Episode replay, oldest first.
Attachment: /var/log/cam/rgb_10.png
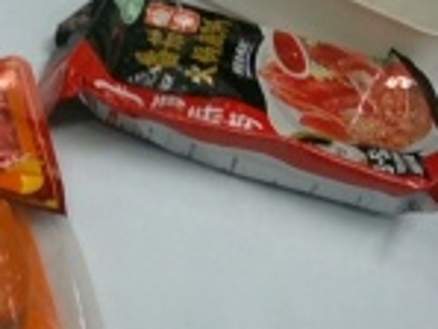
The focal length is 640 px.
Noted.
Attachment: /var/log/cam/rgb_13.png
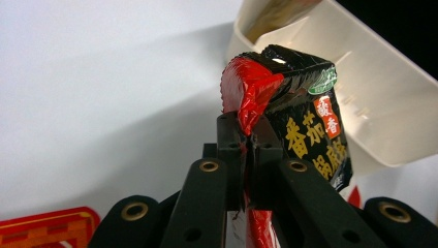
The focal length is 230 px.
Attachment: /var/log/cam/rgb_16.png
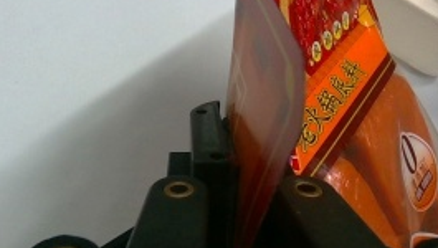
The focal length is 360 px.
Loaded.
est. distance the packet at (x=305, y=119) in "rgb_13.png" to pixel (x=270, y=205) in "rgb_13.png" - 8.4 cm
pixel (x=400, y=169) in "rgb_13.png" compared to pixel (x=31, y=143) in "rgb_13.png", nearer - pixel (x=31, y=143) in "rgb_13.png"
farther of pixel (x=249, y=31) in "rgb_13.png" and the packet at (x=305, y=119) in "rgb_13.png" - pixel (x=249, y=31) in "rgb_13.png"
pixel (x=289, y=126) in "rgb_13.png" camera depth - 13.4 cm
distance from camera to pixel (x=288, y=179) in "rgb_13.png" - 6.7 cm
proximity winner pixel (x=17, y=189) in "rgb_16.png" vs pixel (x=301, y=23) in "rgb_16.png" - pixel (x=301, y=23) in "rgb_16.png"
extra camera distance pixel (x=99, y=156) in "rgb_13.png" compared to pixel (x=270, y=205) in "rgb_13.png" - 9.2 cm
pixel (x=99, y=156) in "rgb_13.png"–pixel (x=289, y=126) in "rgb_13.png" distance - 14.3 cm
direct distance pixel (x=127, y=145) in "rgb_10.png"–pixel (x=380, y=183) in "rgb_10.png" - 12.0 cm
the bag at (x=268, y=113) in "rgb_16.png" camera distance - 7.7 cm
